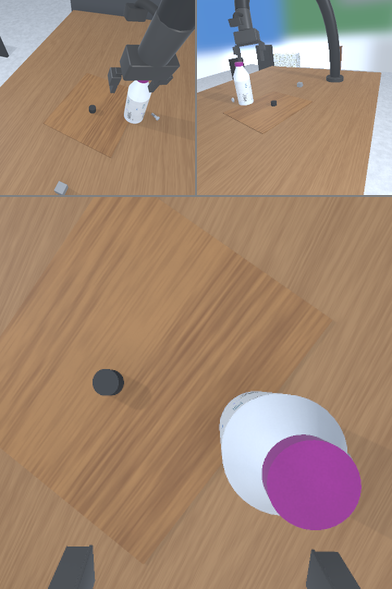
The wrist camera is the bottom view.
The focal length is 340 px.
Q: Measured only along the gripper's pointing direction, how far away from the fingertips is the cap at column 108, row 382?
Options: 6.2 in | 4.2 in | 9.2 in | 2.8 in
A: 6.2 in
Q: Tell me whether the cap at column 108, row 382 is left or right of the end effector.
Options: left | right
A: left
